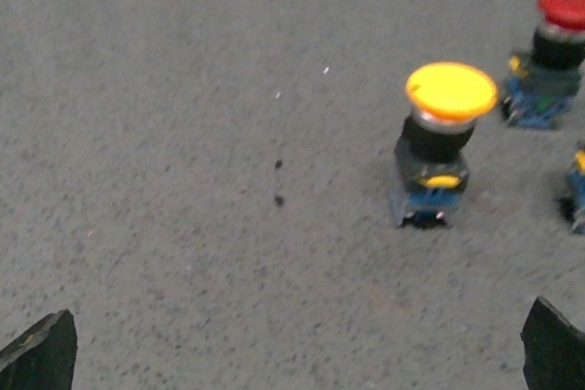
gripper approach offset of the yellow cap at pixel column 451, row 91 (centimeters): 15
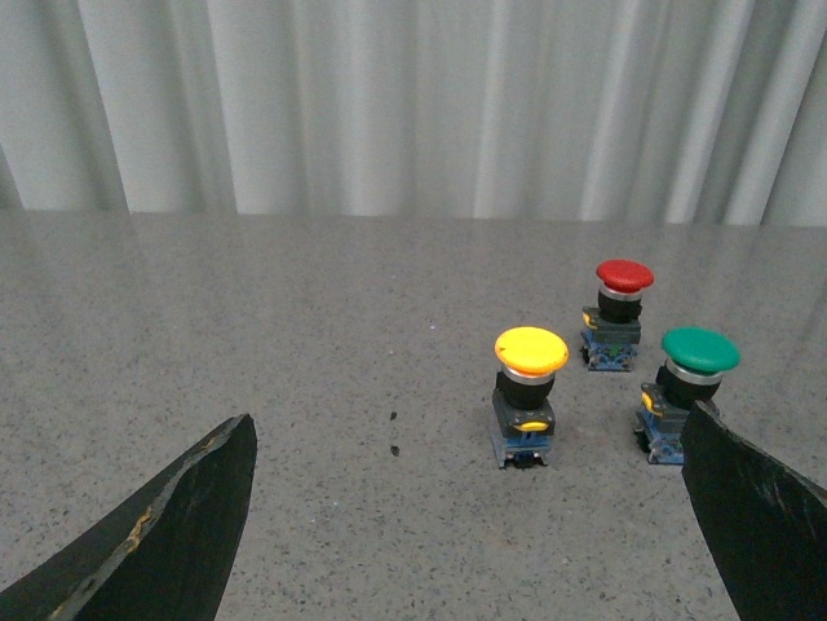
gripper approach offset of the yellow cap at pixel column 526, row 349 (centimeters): 15
